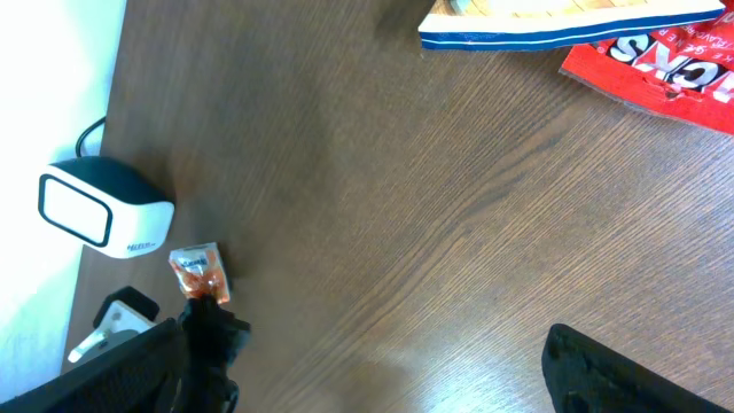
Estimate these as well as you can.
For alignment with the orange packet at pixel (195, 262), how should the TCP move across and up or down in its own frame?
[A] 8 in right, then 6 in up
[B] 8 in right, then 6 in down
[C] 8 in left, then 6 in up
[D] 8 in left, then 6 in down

[D] 8 in left, then 6 in down

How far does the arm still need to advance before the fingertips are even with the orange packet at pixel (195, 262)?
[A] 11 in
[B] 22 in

[A] 11 in

